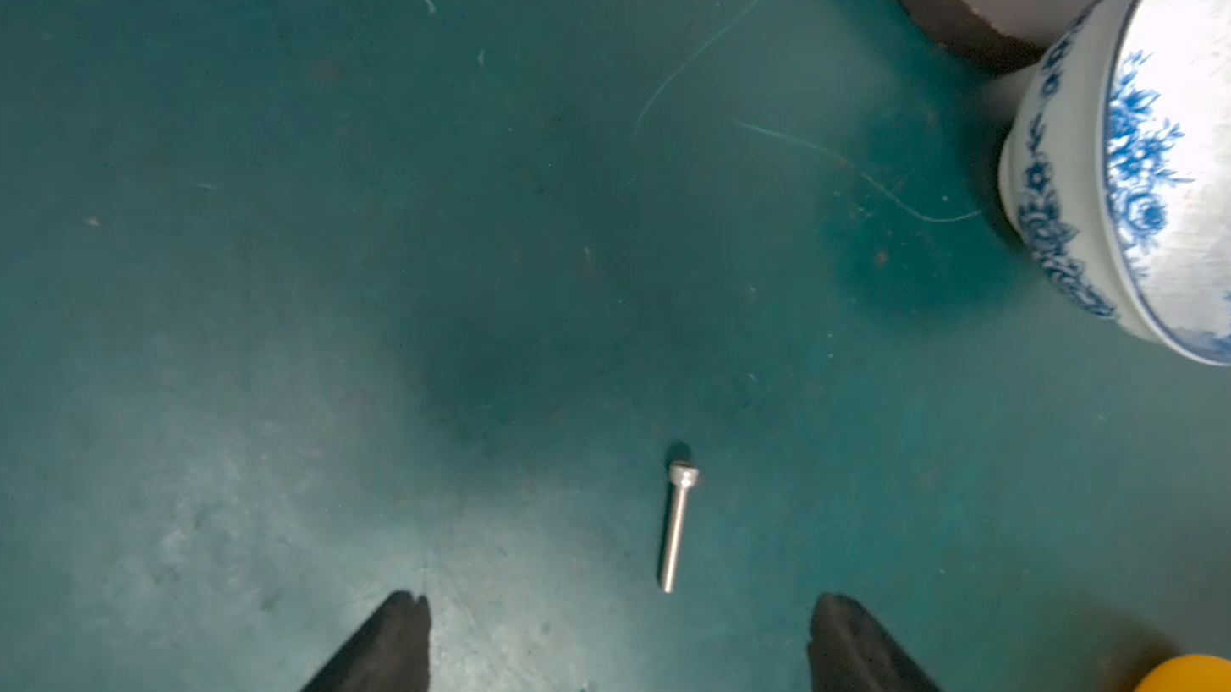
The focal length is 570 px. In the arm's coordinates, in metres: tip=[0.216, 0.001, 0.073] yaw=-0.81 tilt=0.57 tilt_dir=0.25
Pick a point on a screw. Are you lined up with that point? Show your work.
Screw: at (684, 477)
Spot straight below the gripper: (552, 510)
Gap right in the picture: about 0.037 m
Gap up in the picture: about 0.006 m
Picture right, in the arm's axes = (cos(yaw), sin(yaw)) = (cos(-0.81), sin(-0.81)) = (0.689, -0.724)
Picture up, in the arm's axes = (-sin(yaw), cos(yaw)) = (0.724, 0.689)
Move = gap right * picture right + gap up * picture up = 0.037 * (0.689, -0.724) + 0.006 * (0.724, 0.689) = (0.030, -0.023) m
Target = tip + move = (0.216, 0.001) + (0.030, -0.023) = (0.246, -0.022) m
Length of the move = sqrt(0.030^2 + (-0.023)^2) = 0.038 m
Lined up (within 0.02 m)? 0.038 >= 0.02, so no
